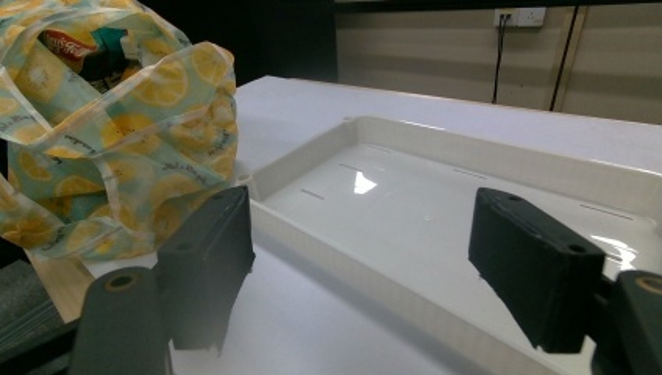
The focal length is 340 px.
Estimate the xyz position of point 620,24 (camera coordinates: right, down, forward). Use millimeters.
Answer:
(987, -552, 1147)

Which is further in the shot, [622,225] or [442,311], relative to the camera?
[622,225]

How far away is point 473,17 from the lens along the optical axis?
4.496 ft

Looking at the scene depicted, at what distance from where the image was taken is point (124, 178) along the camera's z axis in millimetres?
278

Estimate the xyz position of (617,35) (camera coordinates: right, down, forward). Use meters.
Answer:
(0.991, -0.523, 1.164)

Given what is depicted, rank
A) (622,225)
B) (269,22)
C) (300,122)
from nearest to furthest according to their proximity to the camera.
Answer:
(622,225), (300,122), (269,22)

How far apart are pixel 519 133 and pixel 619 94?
1.201 metres

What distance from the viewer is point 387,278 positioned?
22.1cm

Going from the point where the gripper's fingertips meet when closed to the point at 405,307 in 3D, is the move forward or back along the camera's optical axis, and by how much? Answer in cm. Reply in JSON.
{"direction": "forward", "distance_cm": 10.8}

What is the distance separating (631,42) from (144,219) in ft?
5.111

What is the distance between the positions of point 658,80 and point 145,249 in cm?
161.1

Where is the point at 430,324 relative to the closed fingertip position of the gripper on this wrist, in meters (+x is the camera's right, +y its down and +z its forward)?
(0.053, 0.079, 0.097)

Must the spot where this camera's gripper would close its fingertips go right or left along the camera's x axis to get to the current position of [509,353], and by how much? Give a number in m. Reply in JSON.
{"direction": "right", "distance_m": 0.084}

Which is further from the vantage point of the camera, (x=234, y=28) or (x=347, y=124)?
(x=234, y=28)

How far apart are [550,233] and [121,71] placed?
40.0 centimetres

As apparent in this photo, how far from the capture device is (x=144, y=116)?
0.272 metres

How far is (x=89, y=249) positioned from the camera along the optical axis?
0.308m

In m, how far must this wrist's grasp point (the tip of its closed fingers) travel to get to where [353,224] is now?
0.199

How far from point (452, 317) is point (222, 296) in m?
0.159

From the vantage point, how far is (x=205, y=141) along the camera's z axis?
0.305 meters

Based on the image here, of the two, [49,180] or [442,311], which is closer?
[442,311]

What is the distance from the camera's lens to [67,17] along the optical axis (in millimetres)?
296

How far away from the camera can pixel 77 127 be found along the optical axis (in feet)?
0.817

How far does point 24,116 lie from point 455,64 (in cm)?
156.2

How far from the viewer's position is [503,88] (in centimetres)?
144.5

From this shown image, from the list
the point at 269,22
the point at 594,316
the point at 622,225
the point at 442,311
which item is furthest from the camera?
the point at 269,22

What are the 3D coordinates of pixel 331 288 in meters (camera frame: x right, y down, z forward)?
(0.001, 0.076, 0.253)
